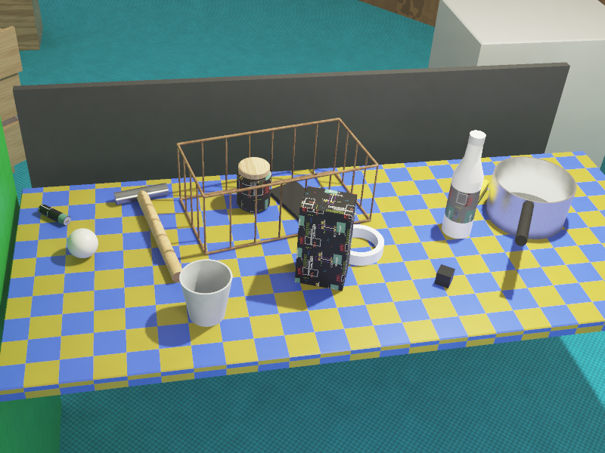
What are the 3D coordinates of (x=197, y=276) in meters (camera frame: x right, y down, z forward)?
(-0.184, 0.089, 1.349)

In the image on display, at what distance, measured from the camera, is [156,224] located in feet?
4.96

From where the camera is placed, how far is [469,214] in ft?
5.04

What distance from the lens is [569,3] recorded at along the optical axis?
2.40 meters

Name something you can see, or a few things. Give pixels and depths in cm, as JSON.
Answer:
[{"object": "battery", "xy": [54, 214], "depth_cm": 153.0}, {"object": "hammer", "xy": [153, 221], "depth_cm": 152.0}, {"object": "cup", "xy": [206, 281], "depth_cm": 136.0}, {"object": "cube", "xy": [445, 275], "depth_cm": 143.7}]

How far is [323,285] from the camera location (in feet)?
4.69

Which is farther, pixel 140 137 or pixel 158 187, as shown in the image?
pixel 140 137

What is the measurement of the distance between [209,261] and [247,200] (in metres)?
0.27

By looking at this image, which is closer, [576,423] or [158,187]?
[158,187]

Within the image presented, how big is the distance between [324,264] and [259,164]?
287 millimetres

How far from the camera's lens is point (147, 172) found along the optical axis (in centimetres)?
186.5

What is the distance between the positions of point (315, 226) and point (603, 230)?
26.42 inches

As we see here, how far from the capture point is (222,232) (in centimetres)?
154.4

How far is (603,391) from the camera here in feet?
7.26

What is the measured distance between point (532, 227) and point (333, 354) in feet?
1.75

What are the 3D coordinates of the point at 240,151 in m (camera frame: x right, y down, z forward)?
(-0.151, -0.185, 1.882)

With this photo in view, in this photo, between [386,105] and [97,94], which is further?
[386,105]

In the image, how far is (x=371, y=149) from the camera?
6.425 feet
